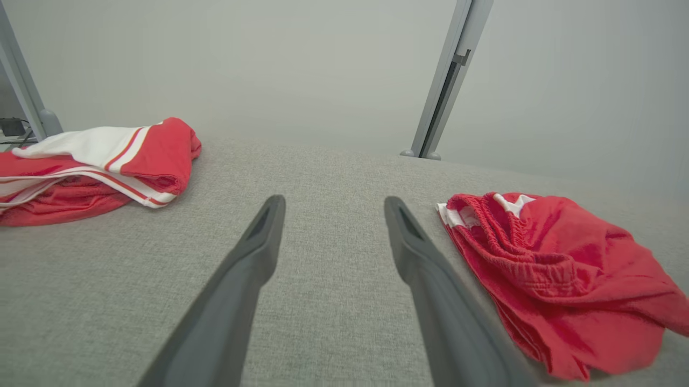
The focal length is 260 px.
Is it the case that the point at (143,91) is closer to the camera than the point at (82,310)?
Nope
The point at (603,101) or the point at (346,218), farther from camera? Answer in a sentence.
Comparing how far the point at (603,101) and the point at (346,218) are from the camera, the farther is the point at (603,101).
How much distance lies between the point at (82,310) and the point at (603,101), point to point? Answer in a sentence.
The point at (82,310) and the point at (603,101) sit about 98.9 centimeters from each other.
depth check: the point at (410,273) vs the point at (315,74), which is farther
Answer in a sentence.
Between the point at (315,74) and the point at (410,273), the one that lies farther from the camera is the point at (315,74).
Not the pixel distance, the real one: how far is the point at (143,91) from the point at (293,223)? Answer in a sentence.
Measured in 3D, the distance from the point at (143,91) to the point at (293,223) is 63.2 centimeters.
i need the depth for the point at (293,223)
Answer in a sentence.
The point at (293,223) sits 24.3 centimeters from the camera.
